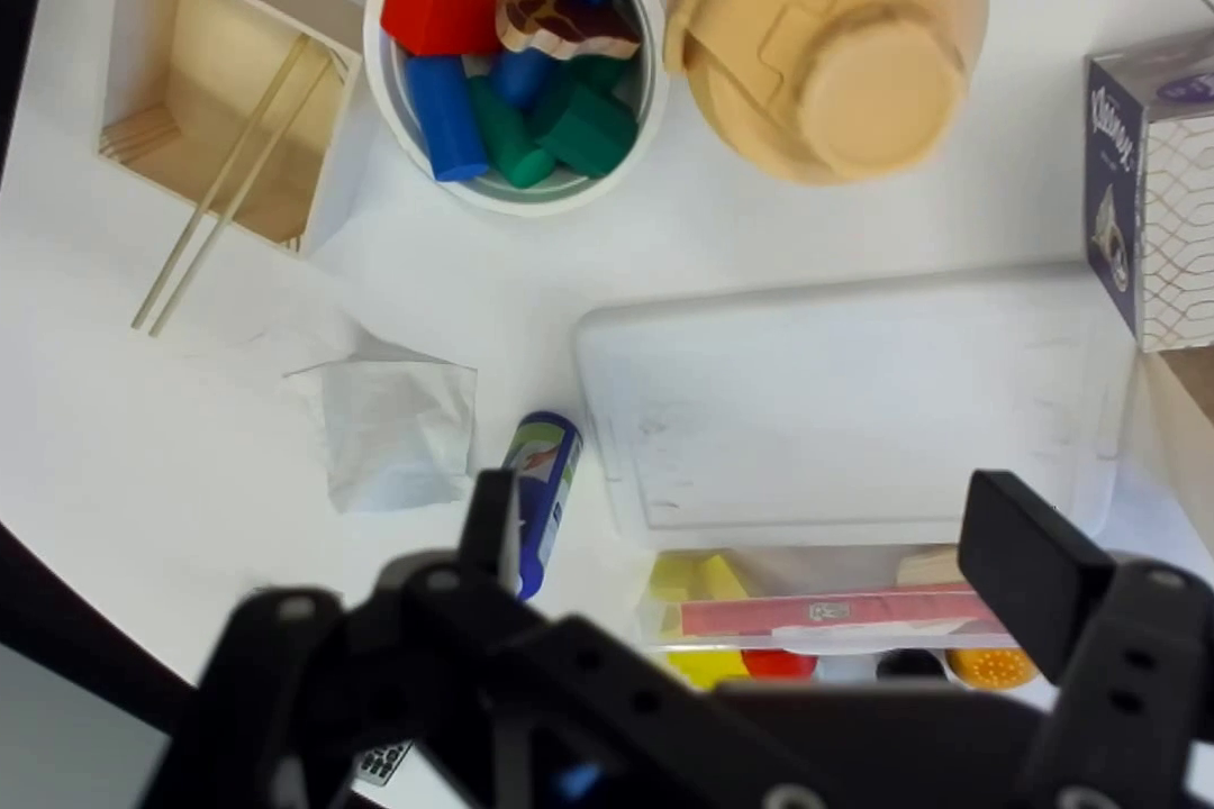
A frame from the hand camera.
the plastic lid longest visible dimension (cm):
32.5
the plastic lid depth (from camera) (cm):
53.5
